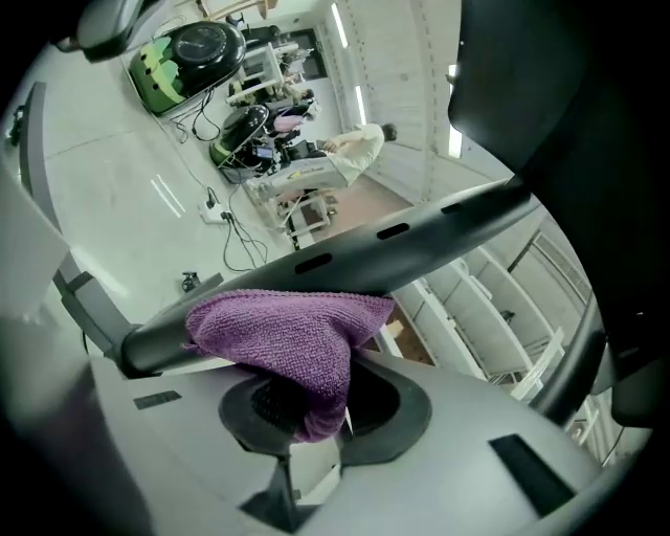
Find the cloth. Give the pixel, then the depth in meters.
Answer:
(285, 333), 0.067 meters

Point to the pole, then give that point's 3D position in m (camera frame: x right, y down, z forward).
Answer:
(377,252), at (0.024, -0.008, 0.081)

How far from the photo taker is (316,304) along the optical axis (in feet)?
0.27

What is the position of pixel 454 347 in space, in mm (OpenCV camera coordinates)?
(864, 551, 870)

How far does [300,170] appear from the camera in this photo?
126.9 cm

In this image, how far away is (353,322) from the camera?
0.08 meters

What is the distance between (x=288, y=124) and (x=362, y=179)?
2795mm

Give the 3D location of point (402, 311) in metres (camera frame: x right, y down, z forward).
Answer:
(0.835, 0.506, 1.720)

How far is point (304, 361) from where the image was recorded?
6.1 cm

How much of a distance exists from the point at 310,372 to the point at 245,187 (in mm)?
1494

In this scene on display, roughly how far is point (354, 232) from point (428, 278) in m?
2.00

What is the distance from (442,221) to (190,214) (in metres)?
0.71

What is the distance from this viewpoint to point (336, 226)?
300.8cm

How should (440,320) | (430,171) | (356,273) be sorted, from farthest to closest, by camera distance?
(430,171) → (440,320) → (356,273)

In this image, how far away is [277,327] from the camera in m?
0.07

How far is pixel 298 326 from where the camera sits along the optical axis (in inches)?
2.76

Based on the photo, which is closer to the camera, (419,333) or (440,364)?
(440,364)

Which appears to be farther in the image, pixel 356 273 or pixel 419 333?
pixel 419 333

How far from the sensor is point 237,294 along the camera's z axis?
0.246ft
